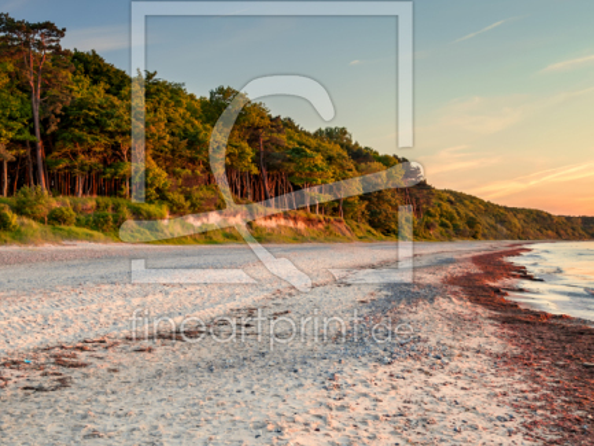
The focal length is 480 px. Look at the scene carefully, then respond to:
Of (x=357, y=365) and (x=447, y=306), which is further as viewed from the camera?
(x=447, y=306)

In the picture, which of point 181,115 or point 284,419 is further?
point 181,115

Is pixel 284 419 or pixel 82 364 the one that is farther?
pixel 82 364

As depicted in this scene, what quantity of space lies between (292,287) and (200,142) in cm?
3644

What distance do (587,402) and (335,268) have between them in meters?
15.5

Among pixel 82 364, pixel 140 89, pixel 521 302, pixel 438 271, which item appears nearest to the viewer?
pixel 82 364

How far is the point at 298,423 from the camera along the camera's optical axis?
4572 mm

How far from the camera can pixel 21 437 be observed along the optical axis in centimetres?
405

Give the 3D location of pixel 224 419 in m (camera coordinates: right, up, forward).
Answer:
(-0.69, -1.78, 4.62)

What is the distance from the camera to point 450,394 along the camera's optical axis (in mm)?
5599

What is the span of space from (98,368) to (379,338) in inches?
172

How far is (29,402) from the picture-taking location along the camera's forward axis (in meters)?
4.87

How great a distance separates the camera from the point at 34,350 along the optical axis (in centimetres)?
680

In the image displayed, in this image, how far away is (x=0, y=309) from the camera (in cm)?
888

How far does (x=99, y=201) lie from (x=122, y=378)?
31419mm

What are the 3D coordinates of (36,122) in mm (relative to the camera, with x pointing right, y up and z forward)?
(-20342, 7825, 35915)

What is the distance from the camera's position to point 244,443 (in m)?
4.10

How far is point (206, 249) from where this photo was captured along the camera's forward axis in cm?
3018

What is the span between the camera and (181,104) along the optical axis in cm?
5376

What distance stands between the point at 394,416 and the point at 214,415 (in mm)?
1710

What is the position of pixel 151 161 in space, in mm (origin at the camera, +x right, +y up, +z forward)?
(-13054, 5587, 42056)

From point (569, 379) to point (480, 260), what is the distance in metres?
29.7

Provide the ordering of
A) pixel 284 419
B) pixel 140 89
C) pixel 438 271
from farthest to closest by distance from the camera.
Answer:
pixel 140 89 > pixel 438 271 > pixel 284 419
